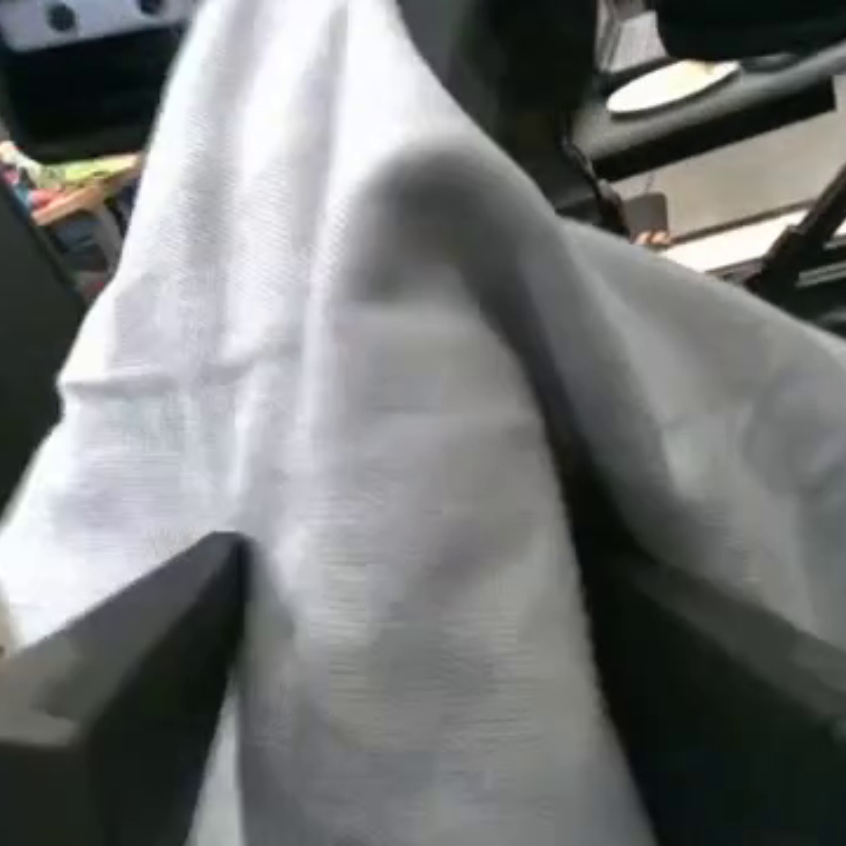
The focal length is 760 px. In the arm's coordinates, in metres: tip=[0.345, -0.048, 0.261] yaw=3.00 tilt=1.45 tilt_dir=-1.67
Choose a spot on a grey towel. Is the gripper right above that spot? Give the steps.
Grey towel: pixel (377, 471)
Spot straight below the gripper: (406, 562)
Error right in the image ≈ 0.004 m
Error up in the image ≈ -0.012 m (as if seen from straight overhead; perspective puts the point's pixel above the landing spot)
Image right, in the arm's axes = (cos(yaw), sin(yaw)) = (cos(3.00), sin(3.00)) = (-0.990, 0.141)
Image up, in the arm's axes = (-sin(yaw), cos(yaw)) = (-0.141, -0.990)
Move = error right · image right + error up · image up = 0.004 · (-0.990, 0.141) + (-0.012) · (-0.141, -0.990) = (-0.002, 0.012) m
Goal = tip + move = (0.345, -0.048) + (-0.002, 0.012) = (0.343, -0.036) m
Length of the move = √((-0.002)² + 0.012²) = 0.012 m
Lined up (within 0.02 m)? 0.012 < 0.02, so yes
